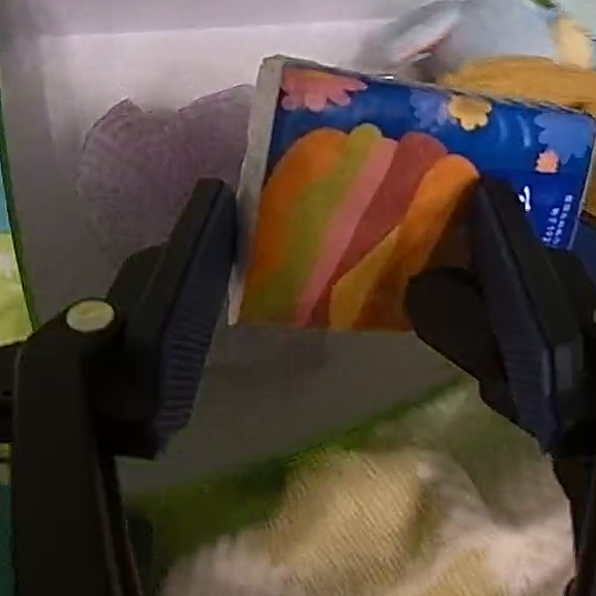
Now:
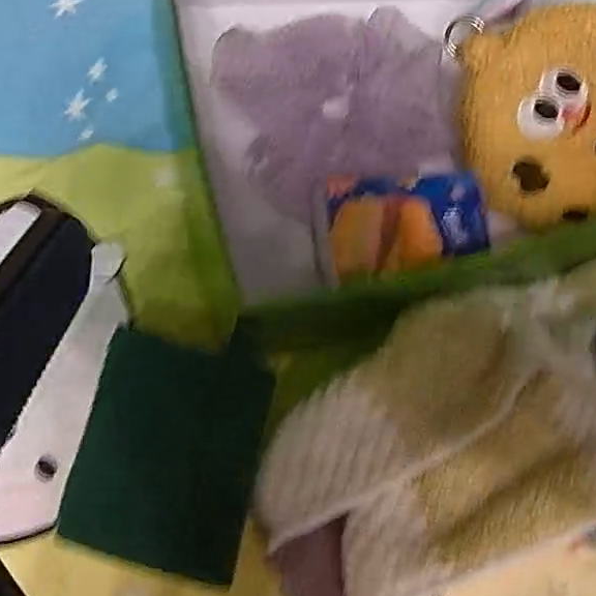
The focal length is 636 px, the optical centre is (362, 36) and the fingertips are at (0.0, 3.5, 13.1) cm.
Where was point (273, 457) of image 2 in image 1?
out of view
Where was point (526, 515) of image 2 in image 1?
out of view
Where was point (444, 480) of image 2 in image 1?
out of view
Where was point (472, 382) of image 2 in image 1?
[388, 539]
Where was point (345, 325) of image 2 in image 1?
[232, 473]
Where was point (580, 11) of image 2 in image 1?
[524, 71]
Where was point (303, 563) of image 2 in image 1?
out of view
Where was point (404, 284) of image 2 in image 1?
[295, 429]
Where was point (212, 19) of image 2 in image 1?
[51, 55]
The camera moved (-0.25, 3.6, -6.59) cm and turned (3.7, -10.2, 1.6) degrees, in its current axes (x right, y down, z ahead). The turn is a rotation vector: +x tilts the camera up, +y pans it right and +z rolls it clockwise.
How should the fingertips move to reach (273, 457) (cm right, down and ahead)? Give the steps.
In image 1: out of view, so can't triangulate
Depth ~ 18.2 cm
Right of the camera ~ -3.1 cm
Down from the camera ~ 14.5 cm
Offset = (right, down, depth) - fingertips = (-3.1, 14.5, 18.2) - (0.0, 3.5, 13.1) = (-3.1, 11.0, 5.1) cm
Between the fingers? no
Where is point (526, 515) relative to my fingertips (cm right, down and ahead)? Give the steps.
In image 1: out of view, so can't triangulate
Depth ~ 15.0 cm
Right of the camera ~ 5.0 cm
Down from the camera ~ 14.8 cm
Offset = (right, down, depth) - fingertips = (5.0, 14.8, 15.0) - (0.0, 3.5, 13.1) = (5.0, 11.3, 1.9) cm
Between the fingers? no
